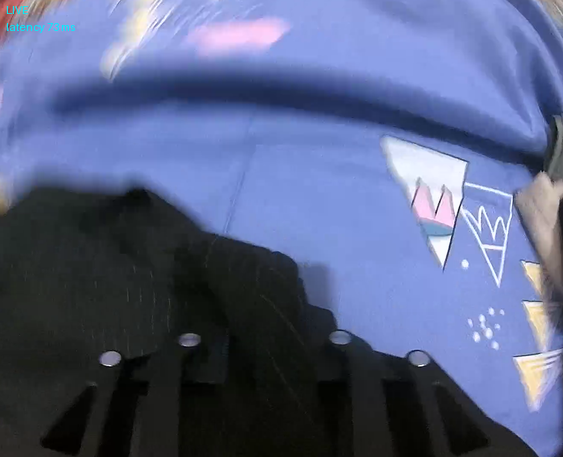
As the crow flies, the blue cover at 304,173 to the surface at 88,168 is 0.193 m.
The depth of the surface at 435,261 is 0.143 m.
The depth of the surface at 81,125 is 0.211 m.
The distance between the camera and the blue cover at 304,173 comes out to 0.170 m.
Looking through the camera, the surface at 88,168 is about 0.188 m away.
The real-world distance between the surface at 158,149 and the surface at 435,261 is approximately 0.216 m.
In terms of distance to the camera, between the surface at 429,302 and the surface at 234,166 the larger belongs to the surface at 234,166.
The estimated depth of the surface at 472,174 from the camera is 0.162 m.
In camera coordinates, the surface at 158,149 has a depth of 0.186 m.
